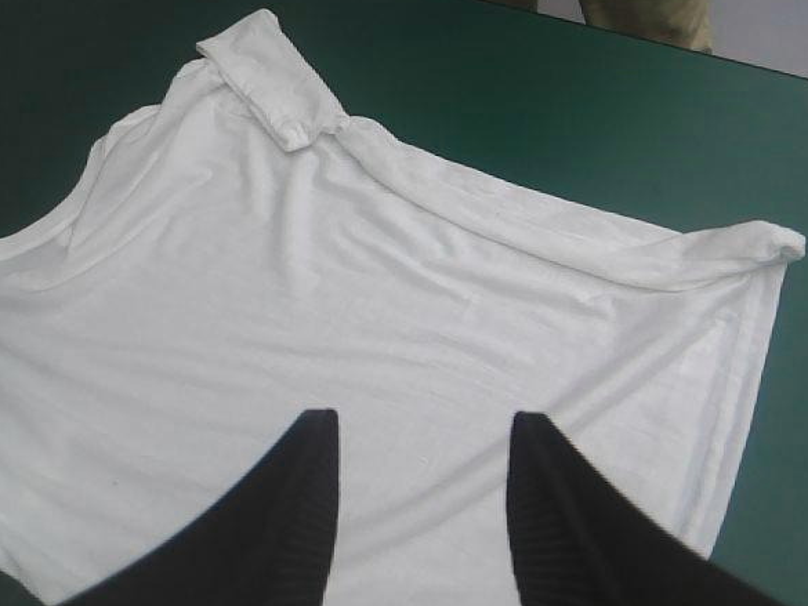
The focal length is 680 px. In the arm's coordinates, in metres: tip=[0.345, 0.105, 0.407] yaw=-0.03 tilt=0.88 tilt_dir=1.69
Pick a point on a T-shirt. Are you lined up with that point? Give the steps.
T-shirt: pixel (256, 260)
Going straight down, the gripper lands at: (505, 599)
Error right in the image: about -0.187 m
Error up in the image: about 0.243 m
Image right, in the arm's axes = (cos(yaw), sin(yaw)) = (cos(-0.03), sin(-0.03)) = (1.000, -0.030)
Image up, in the arm's axes = (-sin(yaw), cos(yaw)) = (0.030, 1.000)
Move = error right * image right + error up * image up = -0.187 * (1.000, -0.030) + 0.243 * (0.030, 1.000) = (-0.180, 0.249) m
New position = tip + move = (0.345, 0.105) + (-0.180, 0.249) = (0.165, 0.354) m
Distance to move = sqrt((-0.180)^2 + 0.249^2) = 0.307 m
Lined up (within 0.02 m)? 0.307 >= 0.02, so no
